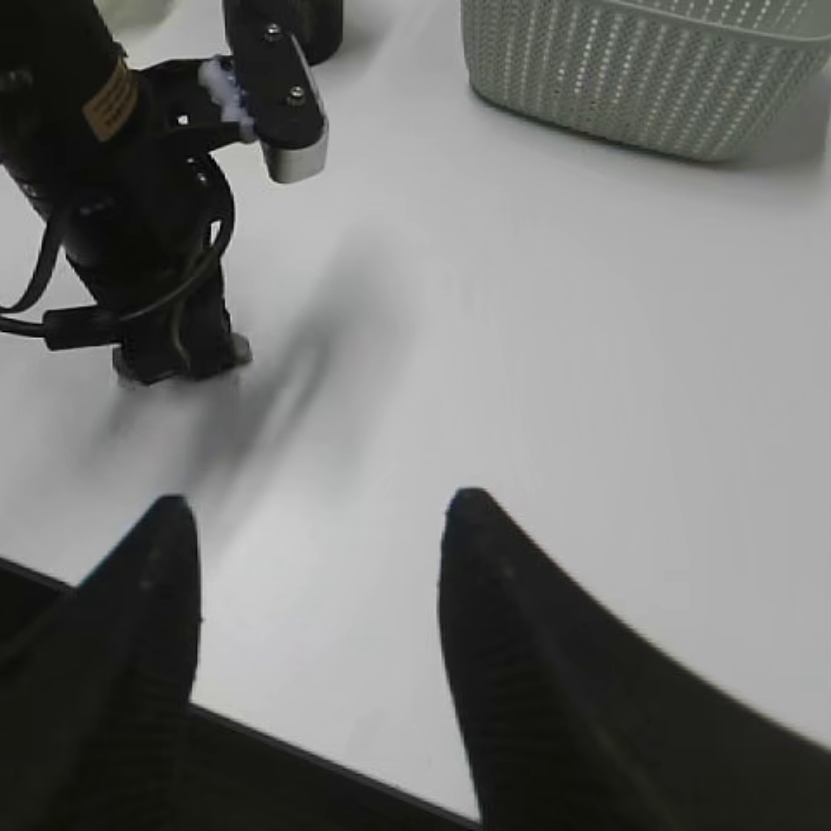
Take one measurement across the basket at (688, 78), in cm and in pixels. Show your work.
Actual size ~ 17.2 cm
Edges: (471, 80), (809, 80)
Size in the image = 809 - 471 = 338 px
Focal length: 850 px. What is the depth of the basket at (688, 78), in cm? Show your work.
Depth = focal length * actual size / size in the image = 850 * 17.2 / 338 = 43.3 cm
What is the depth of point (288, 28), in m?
0.309
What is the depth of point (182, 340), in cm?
35.5
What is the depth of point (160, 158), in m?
0.288
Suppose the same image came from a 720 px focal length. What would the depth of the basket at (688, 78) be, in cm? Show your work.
Depth = focal length * actual size / size in the image = 720 * 17.2 / 338 = 36.6 cm
